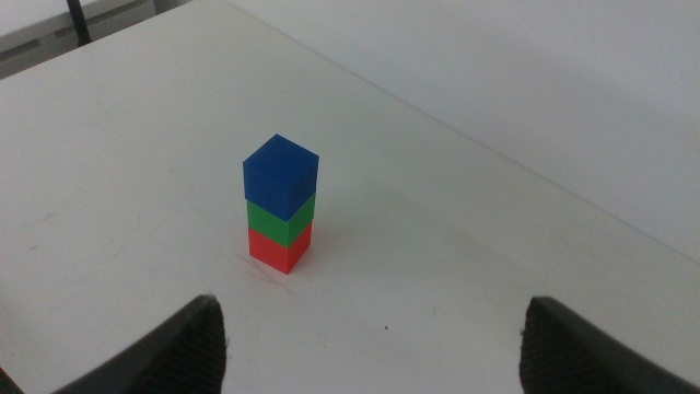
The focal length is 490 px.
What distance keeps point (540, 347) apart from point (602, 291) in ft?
1.79

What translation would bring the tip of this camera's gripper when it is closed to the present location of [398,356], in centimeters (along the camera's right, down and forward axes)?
(4.2, 12.8, 37.5)

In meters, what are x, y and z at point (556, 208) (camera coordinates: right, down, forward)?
(0.275, 0.017, 0.664)

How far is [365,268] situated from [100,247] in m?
0.29

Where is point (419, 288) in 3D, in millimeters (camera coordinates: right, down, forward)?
(77, 103, 551)

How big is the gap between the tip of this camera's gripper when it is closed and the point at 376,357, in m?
0.39

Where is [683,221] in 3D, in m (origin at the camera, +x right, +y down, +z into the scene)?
(0.416, 0.032, 0.621)

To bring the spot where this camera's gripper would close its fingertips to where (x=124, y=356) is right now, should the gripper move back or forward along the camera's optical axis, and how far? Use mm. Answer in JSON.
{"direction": "back", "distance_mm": 32}

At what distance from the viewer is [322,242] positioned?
570 millimetres

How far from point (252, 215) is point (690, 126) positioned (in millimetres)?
490

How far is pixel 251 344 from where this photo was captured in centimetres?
48.1

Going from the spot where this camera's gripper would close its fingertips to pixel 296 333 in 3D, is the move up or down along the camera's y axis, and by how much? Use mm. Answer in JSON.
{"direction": "down", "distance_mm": 105}

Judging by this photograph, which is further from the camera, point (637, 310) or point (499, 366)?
point (637, 310)

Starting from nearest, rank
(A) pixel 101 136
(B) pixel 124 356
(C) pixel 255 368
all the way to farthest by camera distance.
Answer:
(B) pixel 124 356 < (C) pixel 255 368 < (A) pixel 101 136

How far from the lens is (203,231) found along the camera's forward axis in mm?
556

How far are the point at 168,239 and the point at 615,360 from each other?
52.1 cm

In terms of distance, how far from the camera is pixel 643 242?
64.3cm

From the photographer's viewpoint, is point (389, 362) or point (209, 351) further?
point (389, 362)

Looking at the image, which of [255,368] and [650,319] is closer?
[255,368]

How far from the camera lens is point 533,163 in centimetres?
70.6

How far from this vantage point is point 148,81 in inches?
27.88

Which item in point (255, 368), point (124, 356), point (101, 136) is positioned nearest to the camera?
point (124, 356)

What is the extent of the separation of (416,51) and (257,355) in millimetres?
470

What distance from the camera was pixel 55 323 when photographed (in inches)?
18.59

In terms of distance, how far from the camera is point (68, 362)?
450 millimetres

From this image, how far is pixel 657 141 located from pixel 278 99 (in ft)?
1.61

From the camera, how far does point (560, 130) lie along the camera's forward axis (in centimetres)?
65.3
